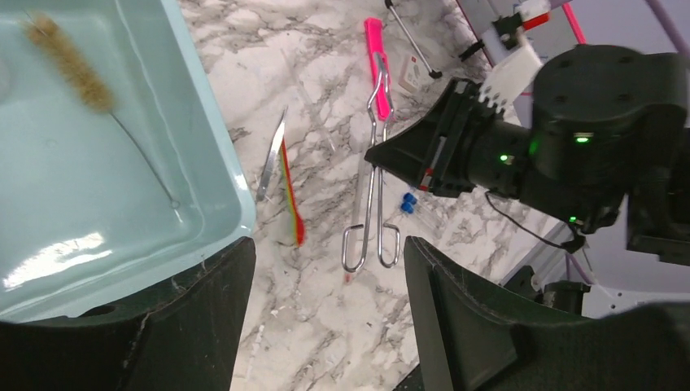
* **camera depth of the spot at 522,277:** 64 centimeters
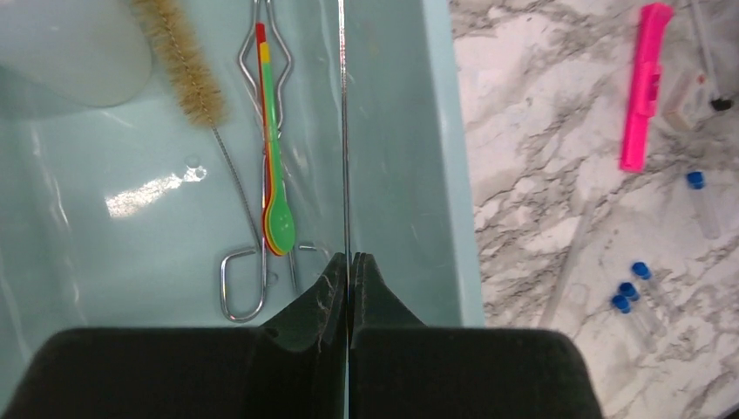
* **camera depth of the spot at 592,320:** 38 centimeters
